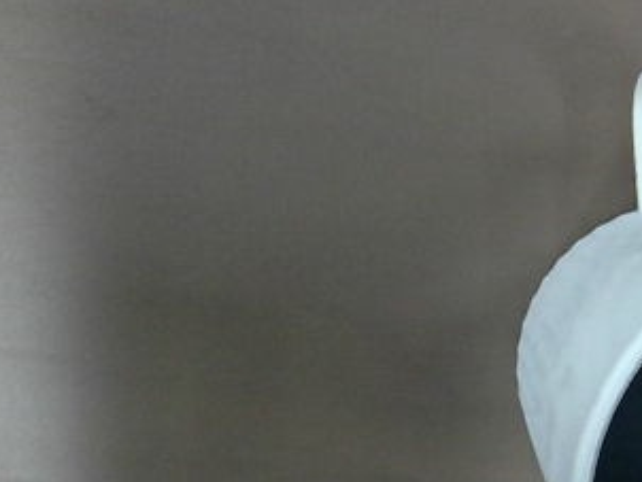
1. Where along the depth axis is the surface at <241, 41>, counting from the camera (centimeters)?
approximately 22.7 cm
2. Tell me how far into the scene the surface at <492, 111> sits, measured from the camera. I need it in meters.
approximately 0.225 m
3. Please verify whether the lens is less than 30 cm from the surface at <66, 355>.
yes
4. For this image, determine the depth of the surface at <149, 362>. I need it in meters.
approximately 0.240 m
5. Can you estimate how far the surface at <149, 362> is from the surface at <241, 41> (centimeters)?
approximately 7.7 cm
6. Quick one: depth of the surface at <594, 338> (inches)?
approximately 6.6 in
